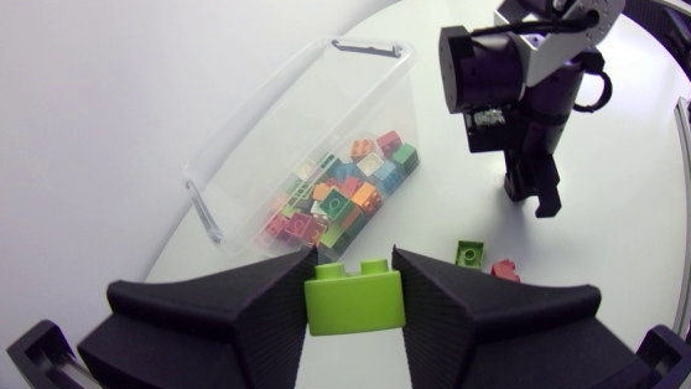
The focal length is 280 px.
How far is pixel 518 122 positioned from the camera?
0.671 feet

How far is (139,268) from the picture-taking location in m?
0.53

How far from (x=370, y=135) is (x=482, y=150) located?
4.54 inches

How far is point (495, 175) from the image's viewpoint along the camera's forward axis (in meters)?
0.34

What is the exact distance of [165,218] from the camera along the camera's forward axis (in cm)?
56.1

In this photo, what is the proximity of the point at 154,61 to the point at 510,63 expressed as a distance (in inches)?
23.66

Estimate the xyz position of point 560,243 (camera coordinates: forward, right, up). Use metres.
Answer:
(0.254, 0.250, -0.061)

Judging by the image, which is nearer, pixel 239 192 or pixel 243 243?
pixel 243 243

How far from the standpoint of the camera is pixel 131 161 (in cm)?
46.4

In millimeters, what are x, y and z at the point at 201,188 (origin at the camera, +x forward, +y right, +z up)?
(324, -183, 5)

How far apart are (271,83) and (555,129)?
347mm

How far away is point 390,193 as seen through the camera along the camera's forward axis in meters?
0.39

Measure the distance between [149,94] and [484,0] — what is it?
2.915 feet

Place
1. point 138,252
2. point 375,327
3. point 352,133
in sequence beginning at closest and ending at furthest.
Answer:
point 375,327
point 352,133
point 138,252

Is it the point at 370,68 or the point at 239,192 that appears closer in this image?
the point at 370,68

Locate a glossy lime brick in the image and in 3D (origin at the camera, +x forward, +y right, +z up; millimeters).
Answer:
[354,302], at (85, 3, -35)

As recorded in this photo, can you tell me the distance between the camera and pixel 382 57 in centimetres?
31.1

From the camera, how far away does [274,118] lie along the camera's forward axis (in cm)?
38.1
